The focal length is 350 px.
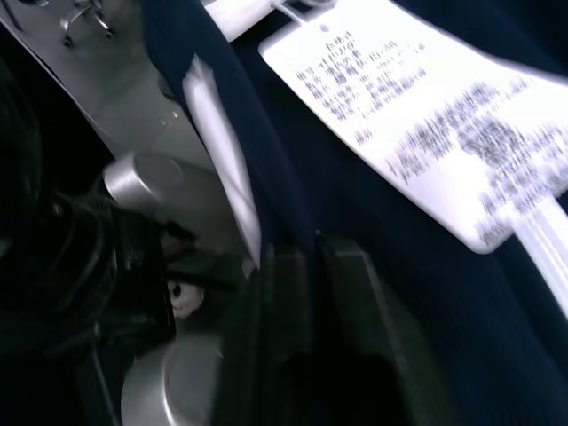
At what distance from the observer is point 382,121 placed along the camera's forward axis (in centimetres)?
10.9

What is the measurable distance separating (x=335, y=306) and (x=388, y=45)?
96 mm

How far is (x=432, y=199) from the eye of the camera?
0.098 meters

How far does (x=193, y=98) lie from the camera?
0.369 ft

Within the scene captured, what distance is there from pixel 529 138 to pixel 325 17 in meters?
0.076

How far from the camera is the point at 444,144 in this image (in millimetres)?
104

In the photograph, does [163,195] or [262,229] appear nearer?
[262,229]

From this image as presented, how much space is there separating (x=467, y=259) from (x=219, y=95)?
0.287ft

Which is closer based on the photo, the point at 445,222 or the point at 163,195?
the point at 445,222

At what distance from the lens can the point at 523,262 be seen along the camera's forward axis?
9.4 centimetres

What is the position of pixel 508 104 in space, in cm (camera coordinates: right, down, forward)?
(7.0, -3.3, 10.5)

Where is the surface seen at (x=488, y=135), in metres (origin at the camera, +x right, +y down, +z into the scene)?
(0.062, -0.023, 0.102)

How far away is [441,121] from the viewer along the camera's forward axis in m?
0.106

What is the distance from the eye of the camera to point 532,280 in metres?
0.093

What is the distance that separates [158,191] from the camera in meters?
0.389

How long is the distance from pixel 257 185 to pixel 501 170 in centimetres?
6.9

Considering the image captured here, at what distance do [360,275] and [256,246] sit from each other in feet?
0.110

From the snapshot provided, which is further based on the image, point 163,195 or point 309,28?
point 163,195

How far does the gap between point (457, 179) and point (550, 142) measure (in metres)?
0.029

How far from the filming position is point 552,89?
0.108 metres

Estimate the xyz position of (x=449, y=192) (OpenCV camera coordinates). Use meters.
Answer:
(0.048, -0.006, 0.099)
